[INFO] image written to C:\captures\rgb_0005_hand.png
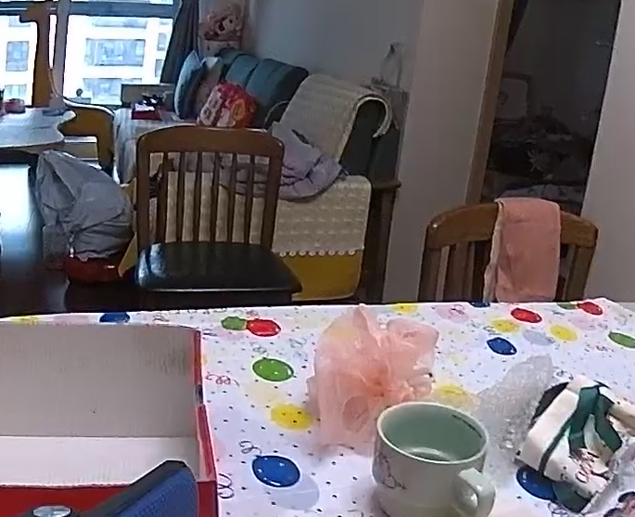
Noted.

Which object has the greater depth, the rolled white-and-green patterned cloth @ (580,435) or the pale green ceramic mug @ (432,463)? the rolled white-and-green patterned cloth
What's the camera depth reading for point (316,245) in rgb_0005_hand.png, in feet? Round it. 7 feet
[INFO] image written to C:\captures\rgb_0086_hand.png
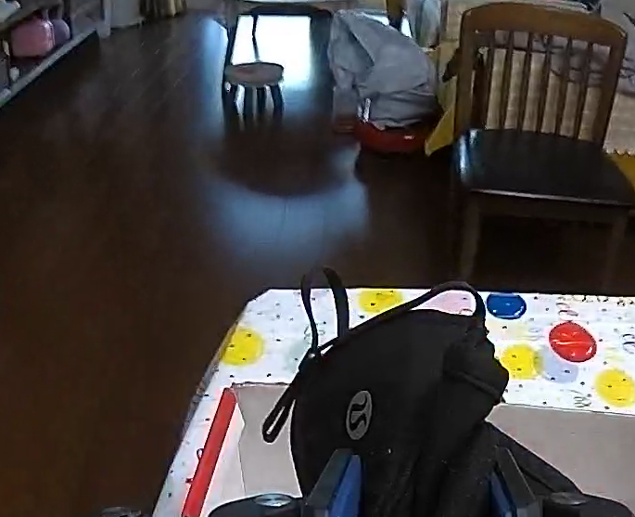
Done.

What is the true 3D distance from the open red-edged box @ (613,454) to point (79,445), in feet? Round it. 4 feet
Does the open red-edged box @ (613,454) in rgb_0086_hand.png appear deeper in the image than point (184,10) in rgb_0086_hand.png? no
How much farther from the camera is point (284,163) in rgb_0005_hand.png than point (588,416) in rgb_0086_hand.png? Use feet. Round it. 6 feet
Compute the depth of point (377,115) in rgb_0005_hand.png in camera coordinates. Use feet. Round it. 8 feet
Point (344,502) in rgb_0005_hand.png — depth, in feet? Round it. 2 feet
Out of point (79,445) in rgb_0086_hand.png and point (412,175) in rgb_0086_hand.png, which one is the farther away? point (412,175) in rgb_0086_hand.png
